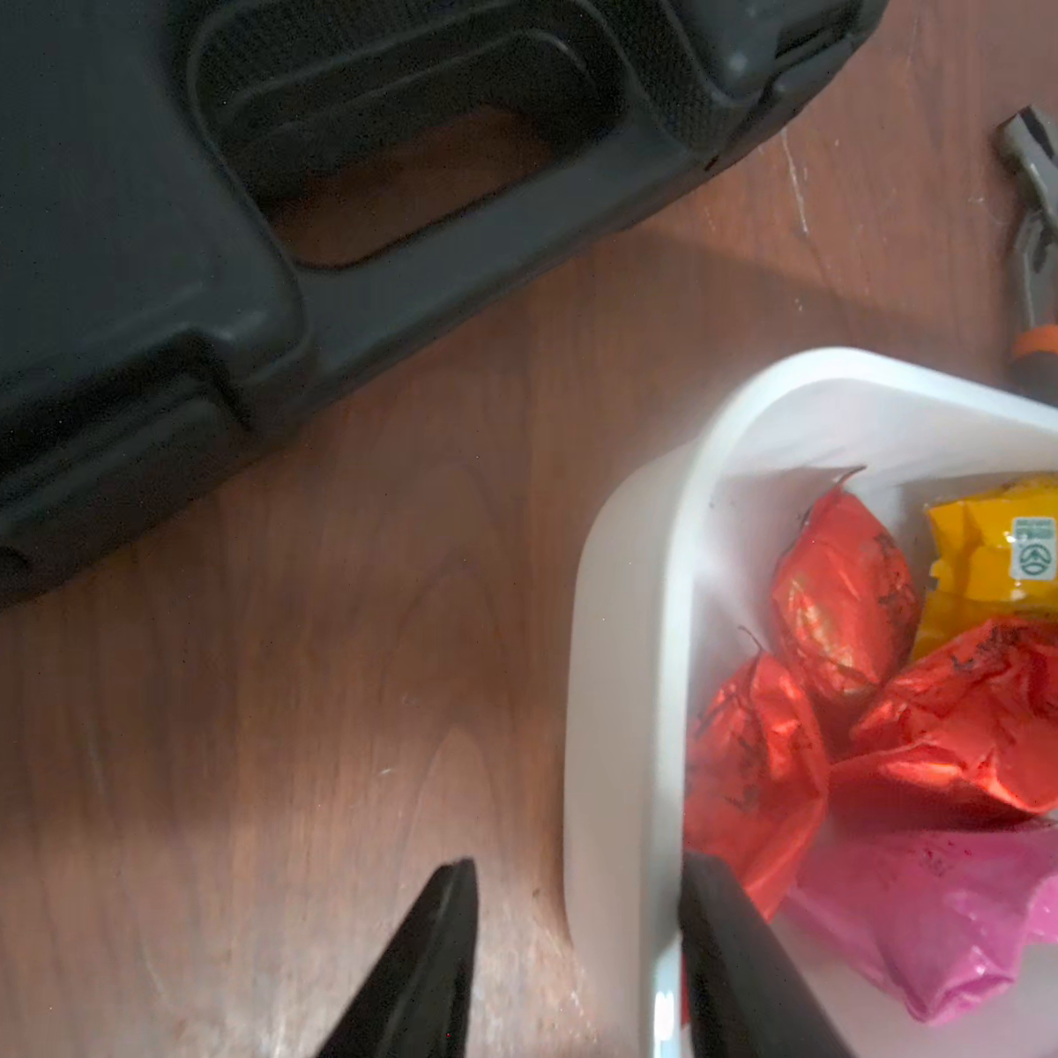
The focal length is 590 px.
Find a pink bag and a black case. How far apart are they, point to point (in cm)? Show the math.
Pink bag: at (927, 905), depth ≈ 13.8 cm
Black case: at (45, 332), depth ≈ 6.8 cm
Gap across the image ≈ 17.5 cm
Depth gap = 13.8 - 6.8 = 7.0 cm
Total distance = √(gap across the image² + depth gap²) = √(17.5² + 7.0²) = 18.8 cm
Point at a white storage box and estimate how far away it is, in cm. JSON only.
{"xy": [957, 420], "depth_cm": 14.0}
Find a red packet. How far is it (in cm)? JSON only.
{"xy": [992, 725], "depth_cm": 16.0}
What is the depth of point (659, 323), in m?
0.182
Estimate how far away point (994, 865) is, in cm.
14.7
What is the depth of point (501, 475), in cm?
15.7
